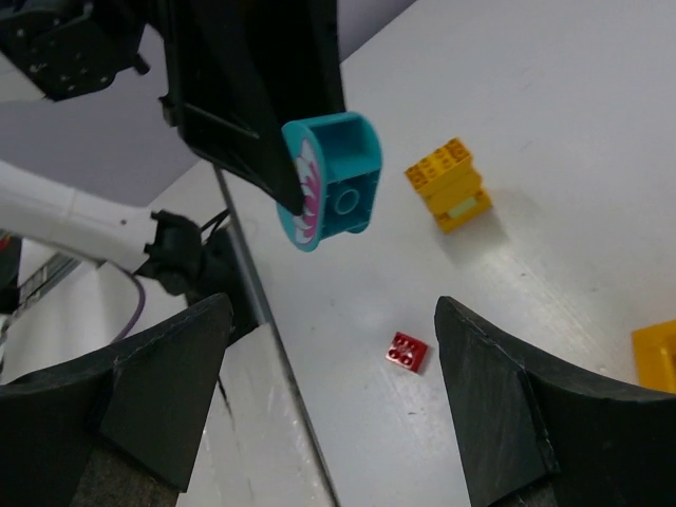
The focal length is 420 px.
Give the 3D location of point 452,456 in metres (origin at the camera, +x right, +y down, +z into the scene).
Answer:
(0.098, 0.189, 0.380)

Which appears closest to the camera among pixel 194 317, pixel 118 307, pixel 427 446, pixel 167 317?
pixel 194 317

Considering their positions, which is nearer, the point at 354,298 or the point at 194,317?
the point at 194,317

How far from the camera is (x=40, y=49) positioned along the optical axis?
250 mm

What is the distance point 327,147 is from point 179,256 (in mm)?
388

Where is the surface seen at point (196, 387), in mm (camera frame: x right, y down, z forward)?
(-43, 39, 117)

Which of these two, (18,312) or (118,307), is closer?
(118,307)

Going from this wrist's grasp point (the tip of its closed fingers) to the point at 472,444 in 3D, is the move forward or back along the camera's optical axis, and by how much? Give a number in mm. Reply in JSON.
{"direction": "back", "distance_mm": 46}

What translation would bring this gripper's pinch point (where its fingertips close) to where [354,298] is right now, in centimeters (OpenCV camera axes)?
(1.5, 3.9, 35.6)

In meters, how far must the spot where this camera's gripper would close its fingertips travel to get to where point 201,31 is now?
0.13

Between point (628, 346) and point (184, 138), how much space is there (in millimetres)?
376

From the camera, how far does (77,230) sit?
17.55 inches

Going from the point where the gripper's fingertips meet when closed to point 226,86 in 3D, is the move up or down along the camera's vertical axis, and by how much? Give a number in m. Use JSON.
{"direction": "up", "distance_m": 0.091}

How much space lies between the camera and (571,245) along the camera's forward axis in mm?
404

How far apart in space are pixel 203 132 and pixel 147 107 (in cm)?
57.6

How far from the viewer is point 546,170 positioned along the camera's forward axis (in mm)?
450

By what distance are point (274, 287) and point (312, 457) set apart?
0.744 ft

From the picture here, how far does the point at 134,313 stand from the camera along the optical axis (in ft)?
2.26

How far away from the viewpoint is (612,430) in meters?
0.05

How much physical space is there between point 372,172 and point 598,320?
295 millimetres

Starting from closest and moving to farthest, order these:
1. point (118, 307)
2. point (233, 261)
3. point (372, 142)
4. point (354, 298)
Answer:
point (372, 142), point (354, 298), point (233, 261), point (118, 307)

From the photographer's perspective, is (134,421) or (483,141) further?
(483,141)

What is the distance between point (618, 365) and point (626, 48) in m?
0.36

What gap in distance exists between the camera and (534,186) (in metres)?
0.45

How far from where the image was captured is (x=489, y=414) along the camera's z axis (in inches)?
3.57

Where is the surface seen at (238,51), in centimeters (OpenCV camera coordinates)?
(-4.6, -8.4, 17.3)

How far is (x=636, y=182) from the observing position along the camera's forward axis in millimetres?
399
